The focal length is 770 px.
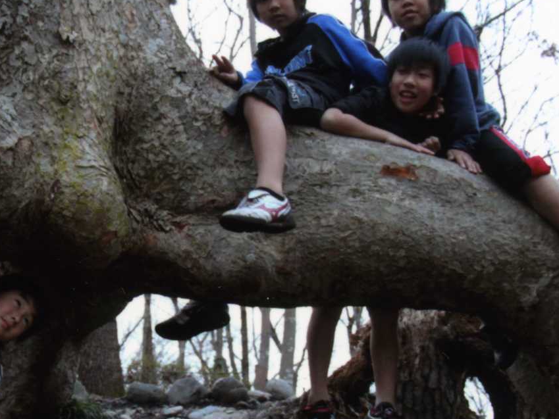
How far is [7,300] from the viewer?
3.29 meters

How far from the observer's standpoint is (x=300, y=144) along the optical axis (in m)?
3.85

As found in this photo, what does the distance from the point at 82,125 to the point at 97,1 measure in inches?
26.0

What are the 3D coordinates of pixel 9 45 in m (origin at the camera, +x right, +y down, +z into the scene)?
(-1.15, -0.70, 3.21)

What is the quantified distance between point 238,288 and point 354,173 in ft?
2.63

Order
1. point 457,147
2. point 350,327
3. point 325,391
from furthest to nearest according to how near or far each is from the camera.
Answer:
1. point 350,327
2. point 325,391
3. point 457,147

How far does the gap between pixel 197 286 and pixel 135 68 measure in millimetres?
1077

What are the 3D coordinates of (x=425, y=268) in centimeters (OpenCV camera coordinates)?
(71, 29, 385)

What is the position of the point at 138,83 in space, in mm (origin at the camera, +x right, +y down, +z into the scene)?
(-671, -598, 3642)

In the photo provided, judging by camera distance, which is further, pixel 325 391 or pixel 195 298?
pixel 325 391

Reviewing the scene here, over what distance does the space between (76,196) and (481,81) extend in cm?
247

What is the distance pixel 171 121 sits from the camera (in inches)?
145

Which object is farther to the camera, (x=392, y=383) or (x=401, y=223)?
(x=392, y=383)

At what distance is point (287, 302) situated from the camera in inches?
148

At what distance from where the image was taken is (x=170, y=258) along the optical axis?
3.53 metres

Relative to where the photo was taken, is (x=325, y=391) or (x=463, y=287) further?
(x=325, y=391)

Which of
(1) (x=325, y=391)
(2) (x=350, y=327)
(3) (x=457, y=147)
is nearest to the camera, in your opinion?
(3) (x=457, y=147)

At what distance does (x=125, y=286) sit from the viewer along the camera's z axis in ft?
12.6

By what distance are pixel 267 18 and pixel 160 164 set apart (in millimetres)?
1427

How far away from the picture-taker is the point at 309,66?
171 inches

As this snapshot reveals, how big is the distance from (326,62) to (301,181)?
888 mm

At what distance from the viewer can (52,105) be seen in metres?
3.21

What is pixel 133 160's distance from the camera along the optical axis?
3.61m
